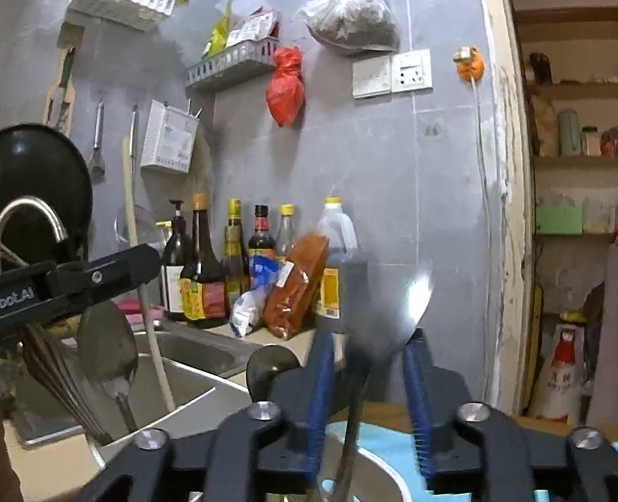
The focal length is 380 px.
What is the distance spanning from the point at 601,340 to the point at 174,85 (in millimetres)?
1646

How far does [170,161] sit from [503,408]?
0.881 meters

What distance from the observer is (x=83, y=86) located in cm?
67.4

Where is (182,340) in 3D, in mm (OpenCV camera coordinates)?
(-246, 170, 682)

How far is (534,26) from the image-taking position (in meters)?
1.463

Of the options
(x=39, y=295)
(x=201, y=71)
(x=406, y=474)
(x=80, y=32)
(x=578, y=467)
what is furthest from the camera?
(x=201, y=71)

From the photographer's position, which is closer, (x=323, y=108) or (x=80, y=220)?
(x=80, y=220)

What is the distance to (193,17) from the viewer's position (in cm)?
88.7

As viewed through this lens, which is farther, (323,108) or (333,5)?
(323,108)

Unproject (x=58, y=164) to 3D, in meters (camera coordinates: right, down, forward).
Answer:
(-0.496, -0.159, 0.606)

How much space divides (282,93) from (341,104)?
0.127m

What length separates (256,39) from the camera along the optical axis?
767mm

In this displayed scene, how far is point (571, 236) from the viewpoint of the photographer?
1.468m

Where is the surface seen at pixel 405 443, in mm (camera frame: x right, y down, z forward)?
(76, 162, 279)

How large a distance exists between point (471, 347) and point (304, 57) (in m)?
0.729

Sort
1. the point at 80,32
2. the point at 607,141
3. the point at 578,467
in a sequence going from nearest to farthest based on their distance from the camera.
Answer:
1. the point at 578,467
2. the point at 80,32
3. the point at 607,141

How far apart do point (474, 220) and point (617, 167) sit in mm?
1481

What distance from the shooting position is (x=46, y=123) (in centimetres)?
60.2

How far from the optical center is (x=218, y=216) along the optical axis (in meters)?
0.967

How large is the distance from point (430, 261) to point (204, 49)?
2.745 ft

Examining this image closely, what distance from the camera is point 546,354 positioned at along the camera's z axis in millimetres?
1414

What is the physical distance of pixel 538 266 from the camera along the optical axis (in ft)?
5.189

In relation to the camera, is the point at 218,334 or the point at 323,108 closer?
the point at 218,334
